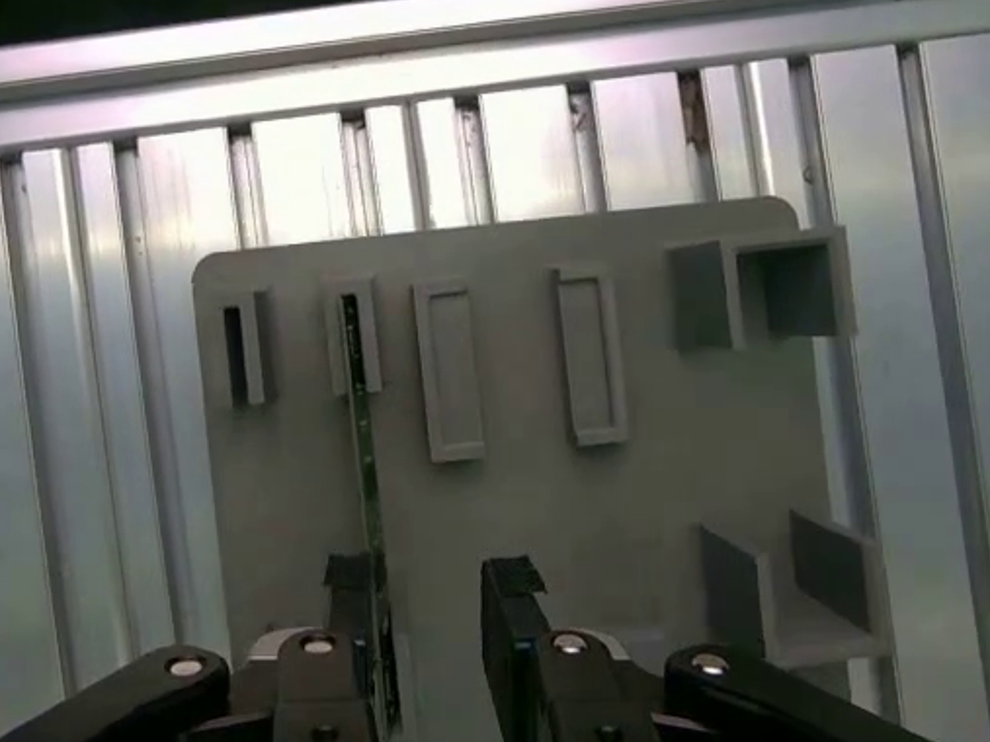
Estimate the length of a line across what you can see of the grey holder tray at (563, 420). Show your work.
Real size ~ 20.5 cm
Edges: (219, 515), (821, 450)
Apparent size = sqrt((821 - 219)**2 + (515 - 450)**2) = 605 px
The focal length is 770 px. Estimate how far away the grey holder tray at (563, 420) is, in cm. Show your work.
Depth = focal length * real size / apparent size = 770 * 20.5 / 605 = 26.1 cm
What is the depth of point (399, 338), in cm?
25.7
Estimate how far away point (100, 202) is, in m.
0.268
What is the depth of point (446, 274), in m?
0.259
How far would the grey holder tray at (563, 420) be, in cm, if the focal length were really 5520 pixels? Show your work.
Depth = focal length * real size / apparent size = 5520 * 20.5 / 605 = 187.0 cm
